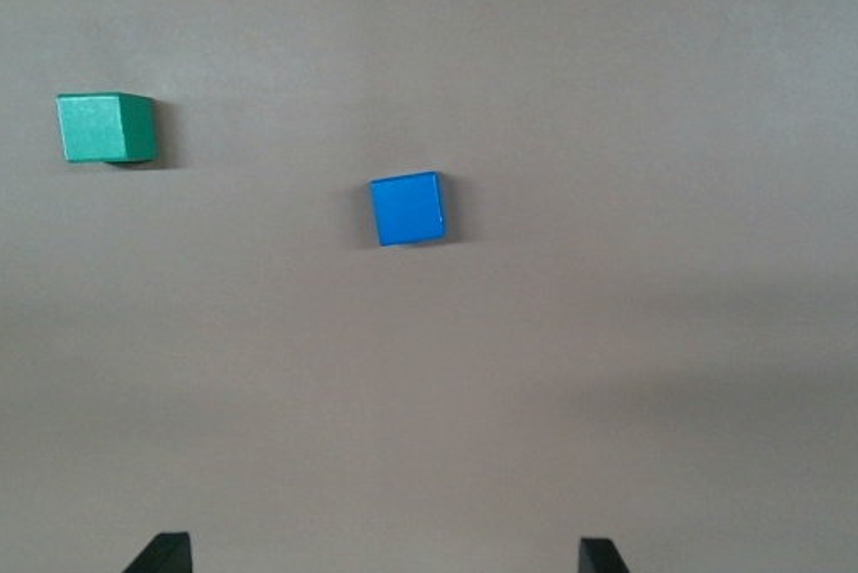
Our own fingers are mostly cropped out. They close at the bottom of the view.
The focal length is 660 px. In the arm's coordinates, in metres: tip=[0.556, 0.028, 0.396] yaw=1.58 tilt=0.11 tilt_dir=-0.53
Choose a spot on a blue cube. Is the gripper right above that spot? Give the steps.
Blue cube: at (405, 208)
Where the gripper would land: (444, 285)
Error right in the picture ≈ -0.028 m
Error up in the picture ≈ 0.067 m
Picture right, in the arm's axes = (cos(yaw), sin(yaw)) = (cos(1.58), sin(1.58)) = (-0.009, 1.000)
Picture up, in the arm's axes = (-sin(yaw), cos(yaw)) = (-1.000, -0.009)
Move = error right × picture right + error up × picture up = -0.028 × (-0.009, 1.000) + 0.067 × (-1.000, -0.009) = (-0.067, -0.029) m
New position = tip + move = (0.556, 0.028) + (-0.067, -0.029) = (0.489, -0.001) m
Distance to move = √((-0.067)² + (-0.029)²) = 0.073 m
Lined up (within 0.02 m)? 0.073 ≥ 0.02, so no
